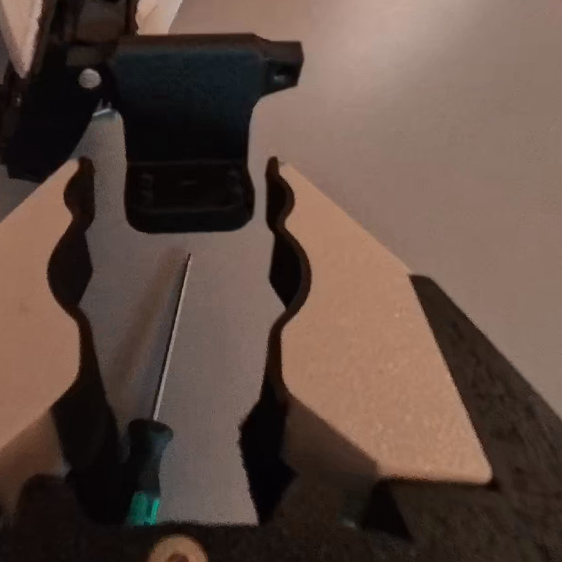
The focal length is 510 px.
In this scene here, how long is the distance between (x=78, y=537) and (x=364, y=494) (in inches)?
1.39

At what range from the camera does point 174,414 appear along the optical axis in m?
0.210

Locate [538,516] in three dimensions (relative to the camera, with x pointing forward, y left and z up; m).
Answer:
(0.068, -0.027, -0.025)

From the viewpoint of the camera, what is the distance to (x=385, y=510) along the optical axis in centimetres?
6.9

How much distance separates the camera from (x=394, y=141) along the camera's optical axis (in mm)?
324

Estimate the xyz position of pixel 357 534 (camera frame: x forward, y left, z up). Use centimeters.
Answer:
(5.8, -0.7, -2.5)

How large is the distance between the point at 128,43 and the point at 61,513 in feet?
0.335

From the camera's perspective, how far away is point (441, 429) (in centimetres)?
7.5

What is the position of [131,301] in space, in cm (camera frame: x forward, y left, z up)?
(21.6, 6.7, -0.8)

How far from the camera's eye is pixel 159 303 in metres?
0.222

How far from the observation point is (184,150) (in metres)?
0.136

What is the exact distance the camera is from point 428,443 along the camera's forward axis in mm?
73

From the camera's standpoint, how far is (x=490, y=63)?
399mm

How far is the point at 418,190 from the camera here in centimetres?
31.7
